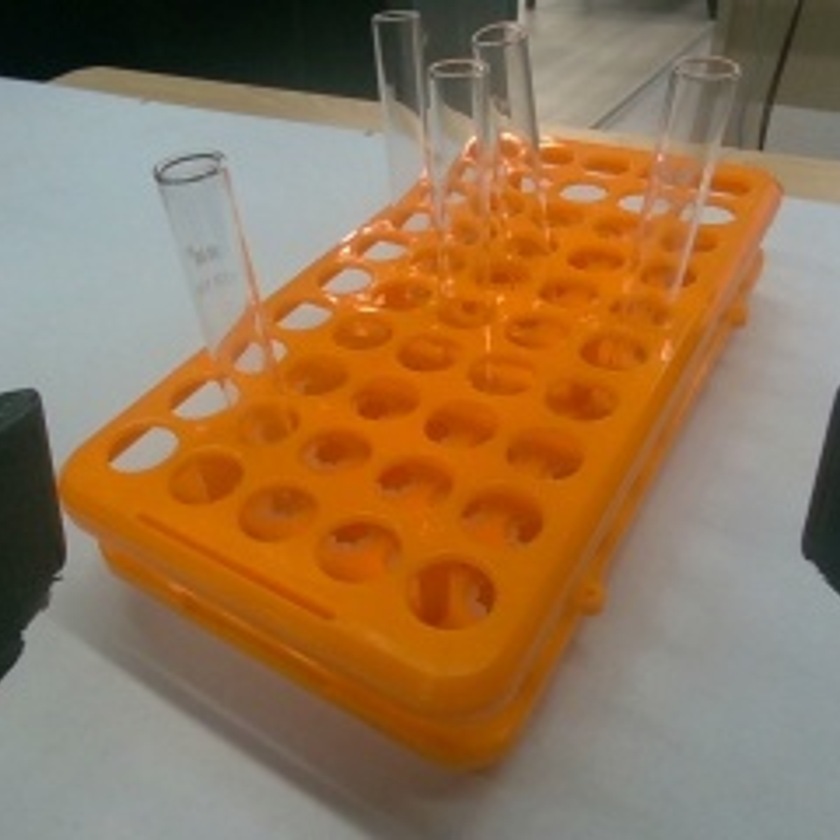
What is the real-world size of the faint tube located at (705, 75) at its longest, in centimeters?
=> 5.9 centimeters
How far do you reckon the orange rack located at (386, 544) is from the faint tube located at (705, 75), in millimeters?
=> 130 millimeters
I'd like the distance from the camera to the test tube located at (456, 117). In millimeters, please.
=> 195 millimeters
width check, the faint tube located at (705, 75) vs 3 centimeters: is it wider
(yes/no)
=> No
